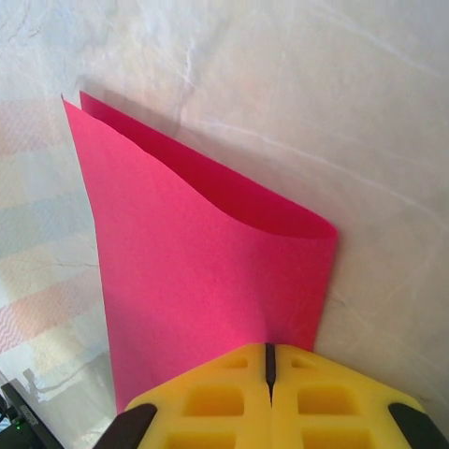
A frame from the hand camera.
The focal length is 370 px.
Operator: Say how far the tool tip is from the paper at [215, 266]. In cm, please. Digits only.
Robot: 2.9
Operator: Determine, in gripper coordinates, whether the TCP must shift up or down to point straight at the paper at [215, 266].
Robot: up
